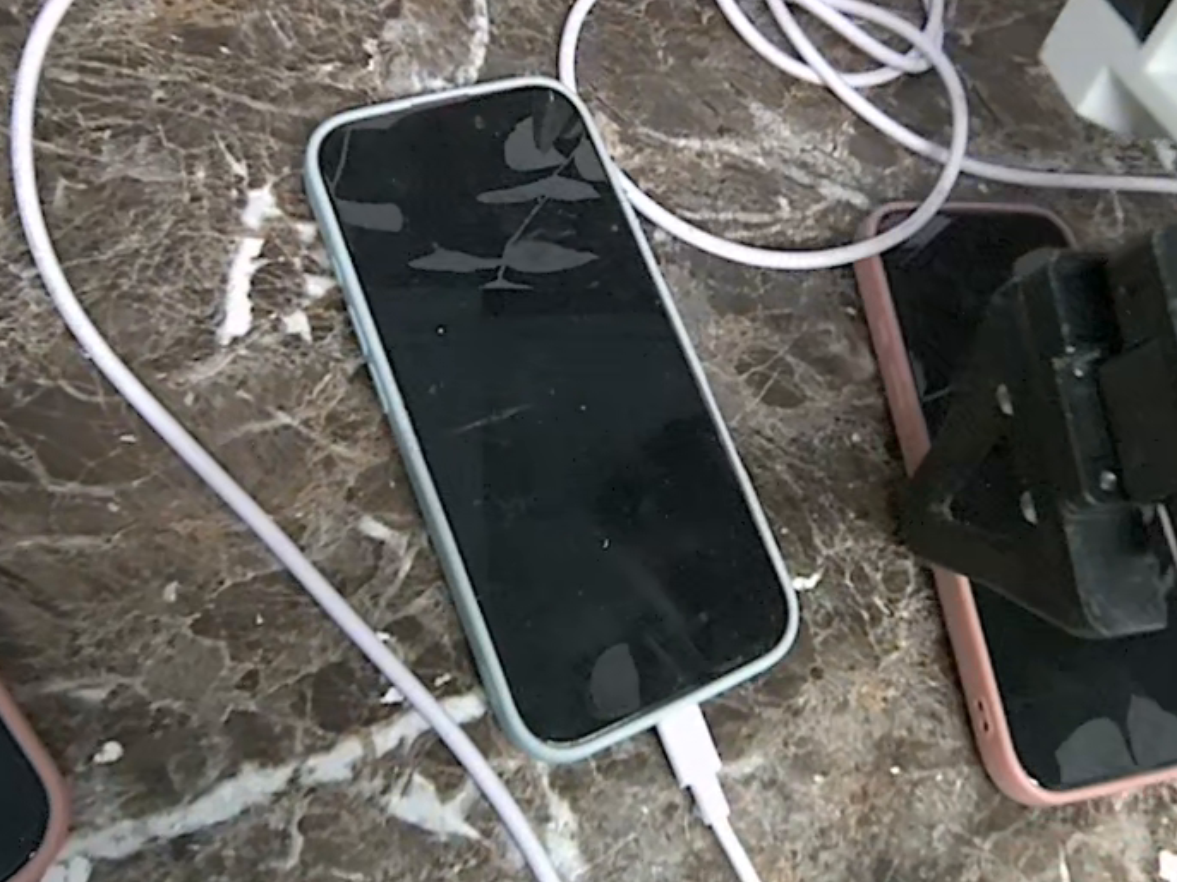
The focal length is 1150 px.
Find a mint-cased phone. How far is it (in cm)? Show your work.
Location: (543, 409)
Endpoints: (442, 97), (664, 716)
Size in the image = sqrt((664 - 442)**2 + (716 - 97)**2) = 658 px
True size ~ 14.9 cm
Distance = focal length * true size / size in the image = 1150 * 14.9 / 658 = 26.0 cm
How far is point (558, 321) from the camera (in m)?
0.277
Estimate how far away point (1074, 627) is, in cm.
21.8
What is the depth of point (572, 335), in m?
0.277
